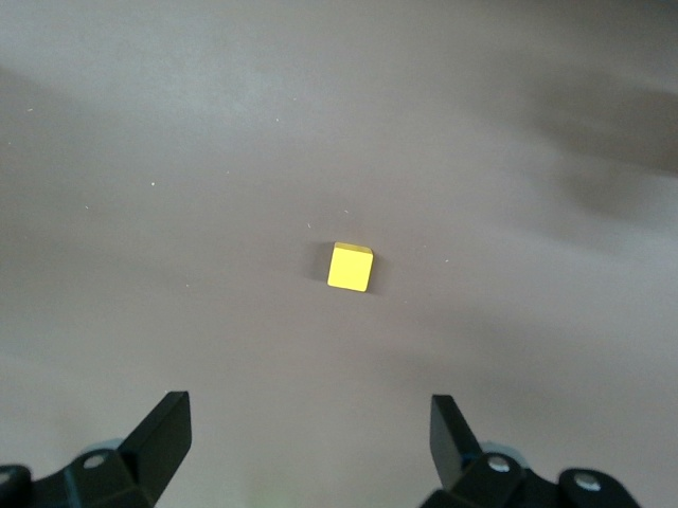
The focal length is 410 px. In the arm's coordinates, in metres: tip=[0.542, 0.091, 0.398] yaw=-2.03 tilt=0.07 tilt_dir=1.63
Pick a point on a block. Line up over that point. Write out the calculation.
Block: at (351, 268)
Where the gripper would land: (346, 260)
Offset right in the picture ≈ 0.005 m
Offset up in the picture ≈ -0.009 m
Picture right, in the arm's axes = (cos(yaw), sin(yaw)) = (cos(-2.03), sin(-2.03)) = (-0.443, -0.896)
Picture up, in the arm's axes = (-sin(yaw), cos(yaw)) = (0.896, -0.443)
Move = offset right × picture right + offset up × picture up = 0.005 × (-0.443, -0.896) + (-0.009) × (0.896, -0.443) = (-0.010, 0.000) m
Target = tip + move = (0.542, 0.091) + (-0.010, 0.000) = (0.532, 0.091) m
Length of the move = √((-0.010)² + 0.000²) = 0.010 m
Lined up to begin with (within 0.02 m)? 0.010 < 0.02, so yes
